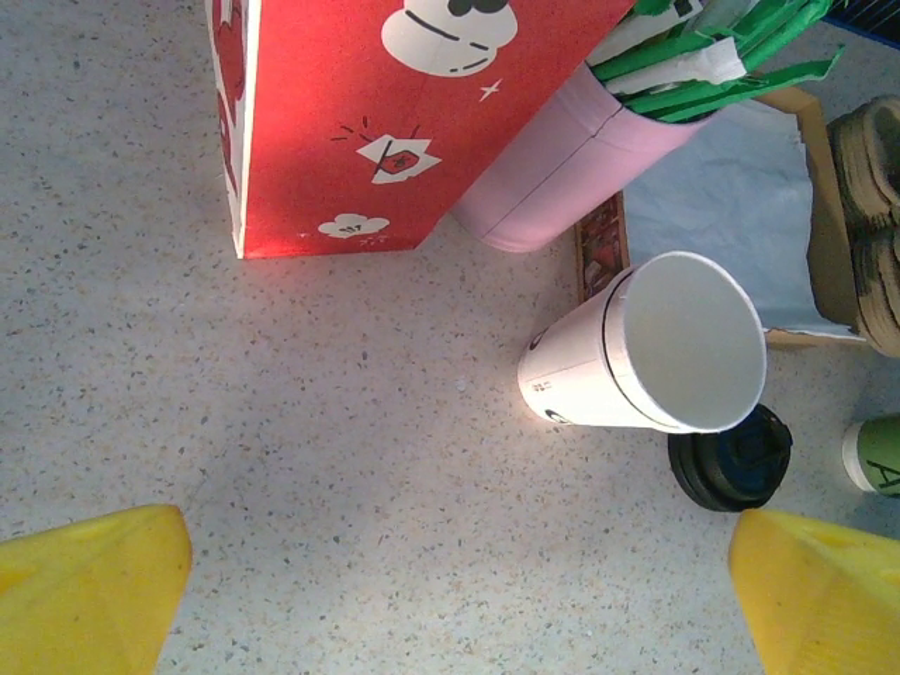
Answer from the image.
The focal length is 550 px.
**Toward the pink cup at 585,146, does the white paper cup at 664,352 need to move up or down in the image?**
up

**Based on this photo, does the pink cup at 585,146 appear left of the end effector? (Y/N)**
N

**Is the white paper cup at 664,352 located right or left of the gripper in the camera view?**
right

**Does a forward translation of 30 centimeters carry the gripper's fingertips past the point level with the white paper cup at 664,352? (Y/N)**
Y

